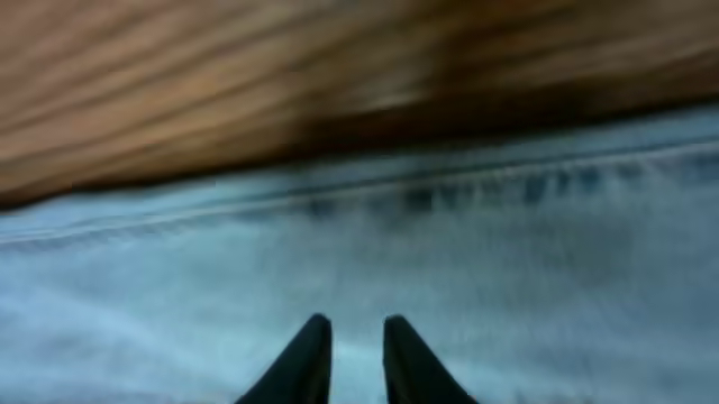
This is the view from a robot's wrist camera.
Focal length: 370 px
Based on this photo, what's the distance between the surface at 588,70 and the surface at 588,284?
7.2 cm
Please tell me the depth of the surface at 611,255 as seen from the camera.
10.5 cm
Check if the surface at 529,82 is closer to camera than the surface at 607,358.
yes
